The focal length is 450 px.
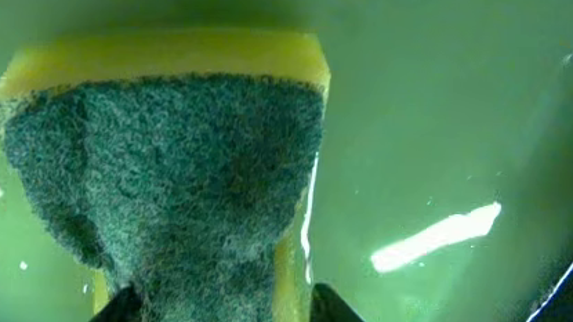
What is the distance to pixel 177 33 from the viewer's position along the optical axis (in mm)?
80

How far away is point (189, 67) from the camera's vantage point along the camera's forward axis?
0.223 ft

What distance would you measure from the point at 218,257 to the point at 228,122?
2.7cm

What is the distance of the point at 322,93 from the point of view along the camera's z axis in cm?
7.0

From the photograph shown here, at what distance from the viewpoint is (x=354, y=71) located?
89mm

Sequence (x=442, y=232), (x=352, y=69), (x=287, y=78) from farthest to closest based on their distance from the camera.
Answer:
(x=442, y=232) → (x=352, y=69) → (x=287, y=78)

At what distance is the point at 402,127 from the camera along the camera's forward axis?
3.77 inches

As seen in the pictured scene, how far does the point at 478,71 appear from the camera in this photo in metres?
0.091

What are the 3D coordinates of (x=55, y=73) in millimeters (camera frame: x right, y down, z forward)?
(-37, -14, 68)

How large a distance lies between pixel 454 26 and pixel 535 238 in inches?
2.23

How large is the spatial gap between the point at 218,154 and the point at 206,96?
0.033 feet

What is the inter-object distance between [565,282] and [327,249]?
0.185 ft

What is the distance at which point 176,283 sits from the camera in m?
0.083

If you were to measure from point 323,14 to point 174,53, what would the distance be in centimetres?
2.9

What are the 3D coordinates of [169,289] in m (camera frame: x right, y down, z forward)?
(-0.022, 0.024, 0.084)

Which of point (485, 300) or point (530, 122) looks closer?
point (530, 122)

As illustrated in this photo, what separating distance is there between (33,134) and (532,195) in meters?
0.102

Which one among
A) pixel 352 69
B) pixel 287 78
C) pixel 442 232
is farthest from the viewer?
pixel 442 232

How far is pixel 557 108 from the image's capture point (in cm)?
9.6

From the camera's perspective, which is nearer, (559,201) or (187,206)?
(187,206)

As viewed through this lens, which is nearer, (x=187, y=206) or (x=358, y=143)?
(x=187, y=206)

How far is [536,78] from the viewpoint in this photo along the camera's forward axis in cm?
9.2

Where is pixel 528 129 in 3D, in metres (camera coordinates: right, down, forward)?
(0.049, -0.007, 0.098)
